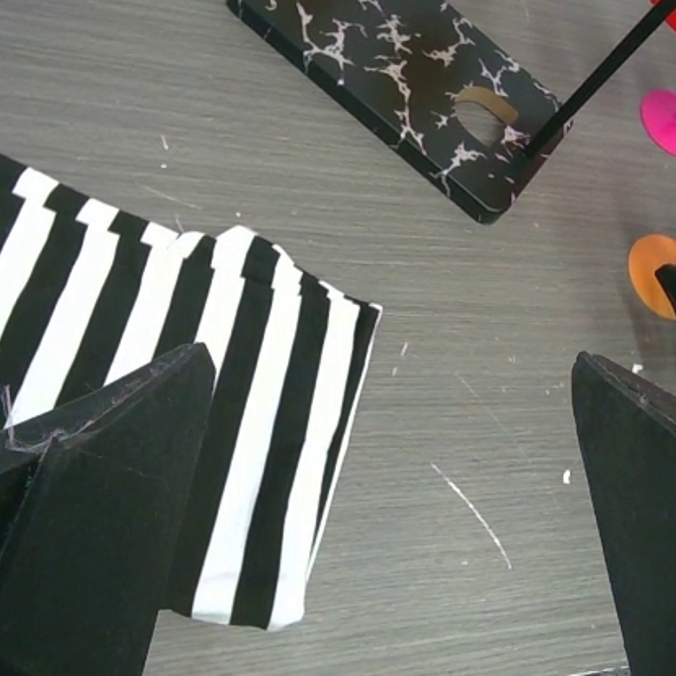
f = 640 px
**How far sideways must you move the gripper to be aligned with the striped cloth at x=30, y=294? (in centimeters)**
19.9cm left

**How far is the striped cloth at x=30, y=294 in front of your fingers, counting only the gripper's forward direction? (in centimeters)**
13.3cm

